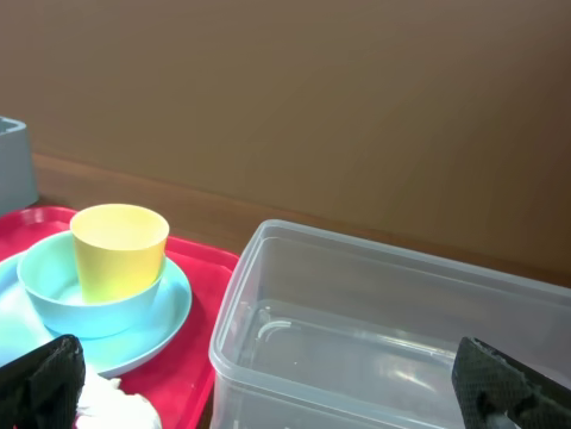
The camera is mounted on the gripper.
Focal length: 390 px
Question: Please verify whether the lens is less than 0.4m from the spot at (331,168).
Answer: No.

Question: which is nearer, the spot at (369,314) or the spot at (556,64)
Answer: spot at (369,314)

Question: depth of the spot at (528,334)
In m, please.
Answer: 0.380

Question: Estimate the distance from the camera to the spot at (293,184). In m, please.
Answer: 0.610

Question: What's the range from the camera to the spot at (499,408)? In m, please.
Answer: 0.080

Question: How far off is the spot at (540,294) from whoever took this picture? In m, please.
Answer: 0.360

